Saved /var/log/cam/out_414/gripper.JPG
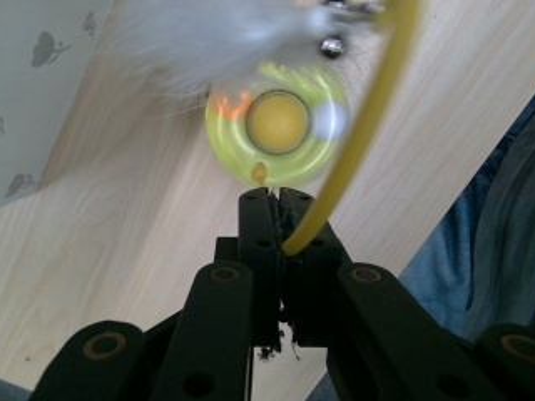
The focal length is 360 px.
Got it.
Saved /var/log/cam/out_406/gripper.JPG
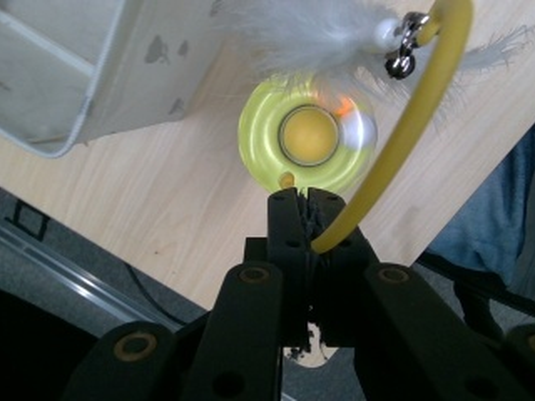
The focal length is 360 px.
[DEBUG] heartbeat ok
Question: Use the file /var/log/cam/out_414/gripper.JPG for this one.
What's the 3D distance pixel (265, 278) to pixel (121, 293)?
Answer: 259 mm

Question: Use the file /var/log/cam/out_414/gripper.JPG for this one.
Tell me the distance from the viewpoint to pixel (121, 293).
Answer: 303 mm

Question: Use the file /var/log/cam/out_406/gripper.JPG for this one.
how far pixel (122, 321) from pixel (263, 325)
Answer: 1378 mm

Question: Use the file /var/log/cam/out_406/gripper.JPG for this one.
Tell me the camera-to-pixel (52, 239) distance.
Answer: 1215 mm

